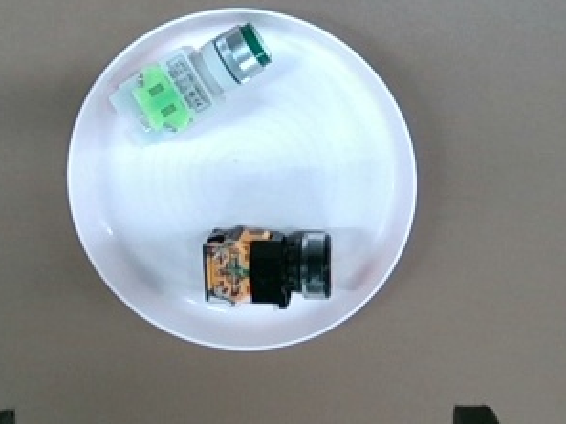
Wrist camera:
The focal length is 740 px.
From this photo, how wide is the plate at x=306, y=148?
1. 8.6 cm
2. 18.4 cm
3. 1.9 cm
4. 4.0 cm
2.
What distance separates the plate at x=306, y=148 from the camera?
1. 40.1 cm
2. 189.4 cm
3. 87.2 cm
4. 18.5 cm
1.
